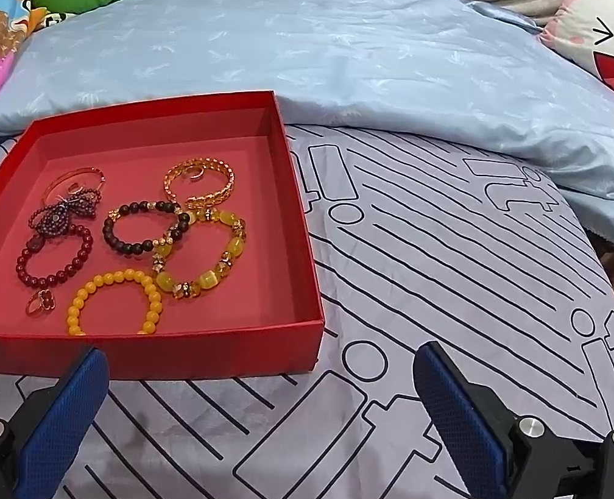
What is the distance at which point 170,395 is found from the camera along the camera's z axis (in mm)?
179

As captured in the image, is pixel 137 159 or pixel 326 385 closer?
pixel 326 385

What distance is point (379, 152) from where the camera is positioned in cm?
34.1

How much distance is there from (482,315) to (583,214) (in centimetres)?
29.5

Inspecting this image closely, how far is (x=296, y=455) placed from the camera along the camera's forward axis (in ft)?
0.540

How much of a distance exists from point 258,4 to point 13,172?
57.4 centimetres

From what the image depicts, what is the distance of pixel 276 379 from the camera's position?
0.629ft

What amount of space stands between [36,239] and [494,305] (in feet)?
1.104

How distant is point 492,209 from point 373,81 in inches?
7.40

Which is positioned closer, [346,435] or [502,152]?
[346,435]

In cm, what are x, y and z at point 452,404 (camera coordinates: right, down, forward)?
(3.7, 3.9, 8.5)

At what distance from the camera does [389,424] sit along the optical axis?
0.178 m

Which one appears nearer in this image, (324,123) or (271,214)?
(271,214)

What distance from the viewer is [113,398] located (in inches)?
6.75

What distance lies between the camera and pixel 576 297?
0.239 m

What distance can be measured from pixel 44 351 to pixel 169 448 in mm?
79

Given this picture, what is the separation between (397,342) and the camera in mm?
211

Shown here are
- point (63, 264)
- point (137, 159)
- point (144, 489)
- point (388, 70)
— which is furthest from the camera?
point (388, 70)

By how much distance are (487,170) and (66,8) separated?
95.0 cm

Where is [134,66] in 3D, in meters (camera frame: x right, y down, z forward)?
(-0.205, -0.225, 0.387)

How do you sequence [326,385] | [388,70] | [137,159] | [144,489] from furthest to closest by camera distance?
1. [388,70]
2. [137,159]
3. [326,385]
4. [144,489]

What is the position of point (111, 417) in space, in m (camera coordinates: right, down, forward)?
(-0.100, 0.090, 0.165)

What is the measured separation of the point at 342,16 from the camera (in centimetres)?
58.6
